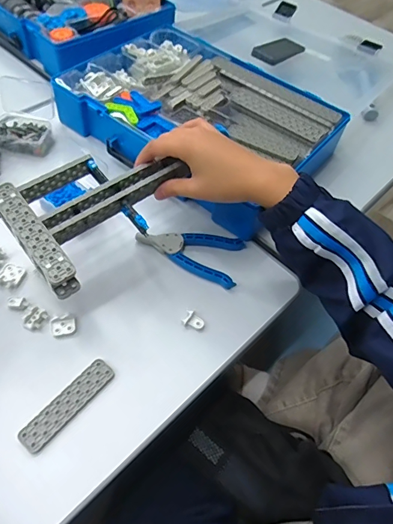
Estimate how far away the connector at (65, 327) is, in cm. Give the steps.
Opposite edges: (50, 326), (76, 326)
True span parallel to the image plane ≈ 2.8 cm
Apparent span = 76 − 50 = 26 px
Focal length ≈ 410 px
Distance = focal length × true span / apparent span = 410 × 2.8 / 26 = 44.2 cm
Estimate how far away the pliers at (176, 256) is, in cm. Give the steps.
Opposite edges: (137, 233), (235, 285)
True span parallel to the image plane ≈ 13.8 cm
Apparent span = √((235 − 137)² + (285 − 233)²) = 111 px
Distance = focal length × true span / apparent span = 410 × 13.8 / 111 = 51.0 cm
